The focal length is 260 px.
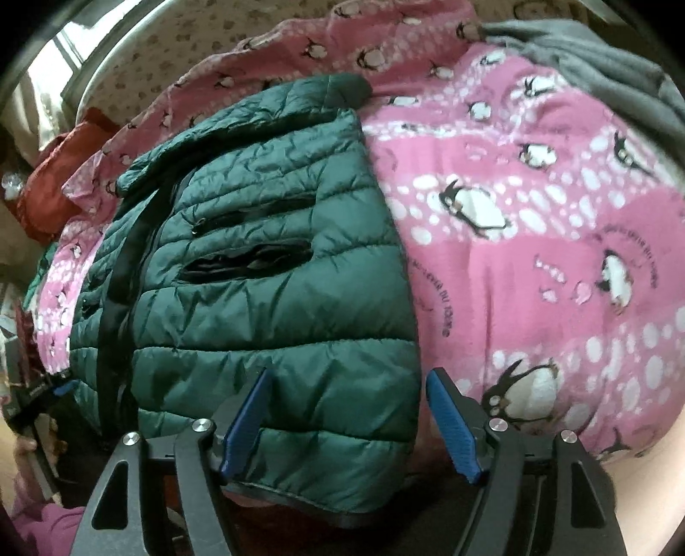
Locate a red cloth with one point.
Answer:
(55, 171)

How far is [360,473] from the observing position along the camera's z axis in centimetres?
9.8

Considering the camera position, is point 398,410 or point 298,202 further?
point 298,202

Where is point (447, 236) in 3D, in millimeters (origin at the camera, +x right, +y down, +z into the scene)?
(66, -42, 158)

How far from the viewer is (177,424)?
133 millimetres

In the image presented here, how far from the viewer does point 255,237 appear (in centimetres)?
16.5

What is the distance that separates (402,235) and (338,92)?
0.246m

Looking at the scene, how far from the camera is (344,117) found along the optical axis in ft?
0.735

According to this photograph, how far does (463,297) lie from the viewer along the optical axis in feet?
0.462

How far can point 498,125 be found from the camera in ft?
0.728

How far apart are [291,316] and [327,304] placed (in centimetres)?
1.9

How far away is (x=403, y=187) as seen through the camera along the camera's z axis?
0.183 metres

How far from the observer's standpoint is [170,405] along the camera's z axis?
13.8cm

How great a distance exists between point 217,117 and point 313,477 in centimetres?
42.1

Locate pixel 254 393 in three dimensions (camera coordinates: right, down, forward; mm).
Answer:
(-35, 35, 95)

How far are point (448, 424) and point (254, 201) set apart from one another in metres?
0.191

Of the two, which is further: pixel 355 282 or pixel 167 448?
pixel 355 282

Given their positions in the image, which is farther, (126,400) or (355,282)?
(126,400)

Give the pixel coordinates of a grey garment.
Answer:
[600,63]
